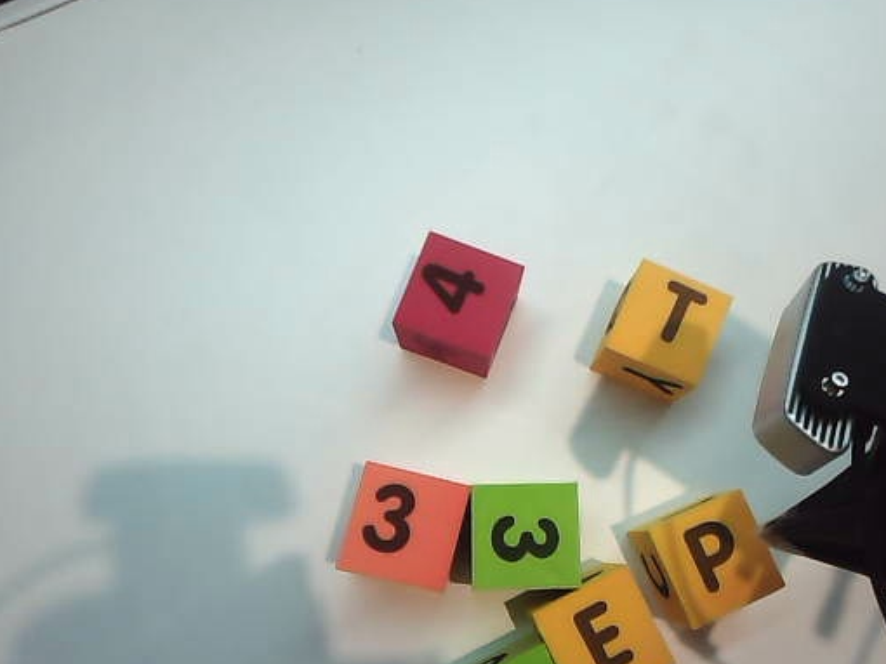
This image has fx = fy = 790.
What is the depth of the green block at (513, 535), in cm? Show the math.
Physical span ≈ 4.9 cm
Opposite edges: (474, 537), (579, 534)
Span in pixels = sqrt((579 - 474)^2 + (537 - 534)^2) = 105 px
Distance = focal length * physical span / span in pixels = 790 * 4.9 / 105 = 36.9 cm
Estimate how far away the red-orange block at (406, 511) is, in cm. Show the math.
Physical span ≈ 4.9 cm
Opposite edges: (390, 578), (417, 472)
Span in pixels = sqrt((417 - 390)^2 + (578 - 472)^2) = 109 px
Distance = focal length * physical span / span in pixels = 790 * 4.9 / 109 = 35.5 cm
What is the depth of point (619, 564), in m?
0.391
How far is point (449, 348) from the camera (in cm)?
38.8
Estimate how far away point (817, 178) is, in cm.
46.8
